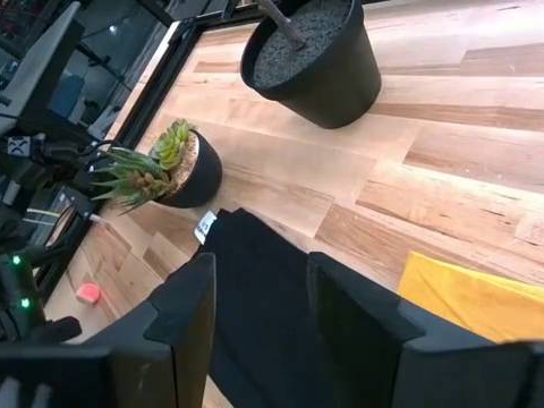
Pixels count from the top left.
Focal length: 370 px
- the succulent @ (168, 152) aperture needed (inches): 2.3
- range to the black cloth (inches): 12.0
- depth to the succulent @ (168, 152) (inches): 17.6
